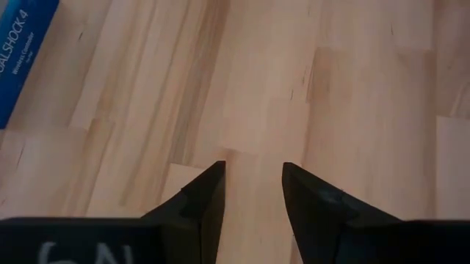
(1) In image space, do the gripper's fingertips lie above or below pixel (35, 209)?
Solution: above
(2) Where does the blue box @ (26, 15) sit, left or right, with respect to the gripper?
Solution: left
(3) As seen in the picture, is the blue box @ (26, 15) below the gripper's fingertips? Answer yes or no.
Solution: no
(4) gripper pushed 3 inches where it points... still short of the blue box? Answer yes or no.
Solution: yes
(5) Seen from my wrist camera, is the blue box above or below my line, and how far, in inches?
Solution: up: 3.5 inches
